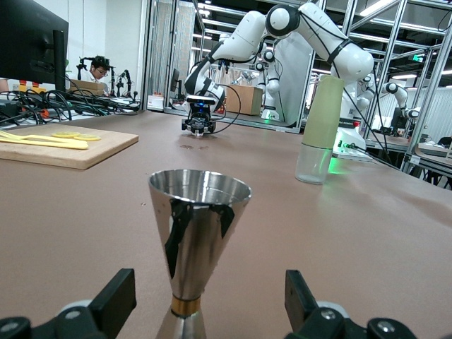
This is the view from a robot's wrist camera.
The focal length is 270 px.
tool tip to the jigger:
8cm
